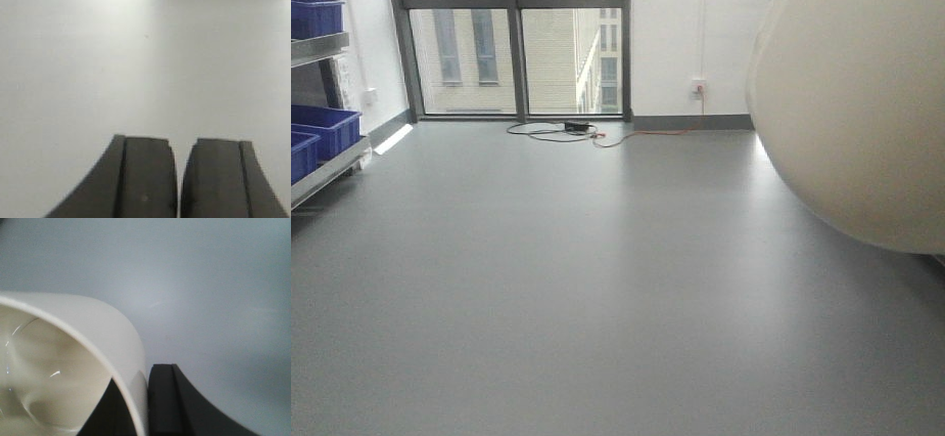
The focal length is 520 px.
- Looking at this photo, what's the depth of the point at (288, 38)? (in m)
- 2.23 meters
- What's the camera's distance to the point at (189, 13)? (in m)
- 2.51 meters
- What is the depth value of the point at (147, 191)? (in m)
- 0.12 meters
